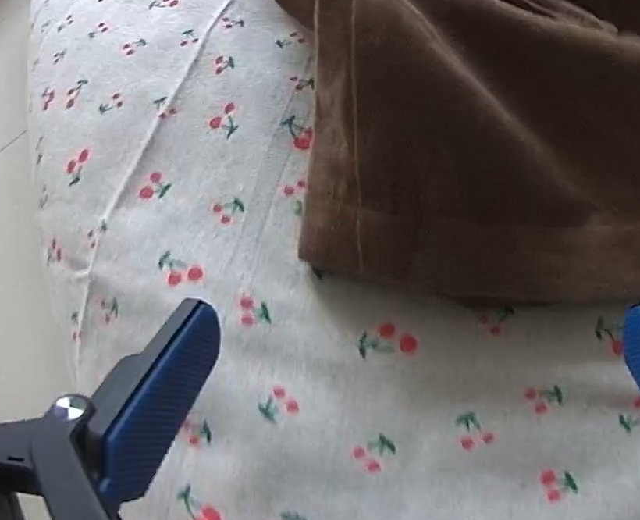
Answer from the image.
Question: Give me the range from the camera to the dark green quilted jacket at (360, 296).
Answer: There isn't a dark green quilted jacket in this view.

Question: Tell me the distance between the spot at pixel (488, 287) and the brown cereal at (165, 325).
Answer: I can't tell, because I don't see any brown cereal.

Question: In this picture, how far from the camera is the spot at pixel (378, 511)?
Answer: 5.0 in.

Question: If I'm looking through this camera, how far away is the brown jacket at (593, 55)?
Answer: 4.8 in.

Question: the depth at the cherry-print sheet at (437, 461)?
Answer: 5.1 in.

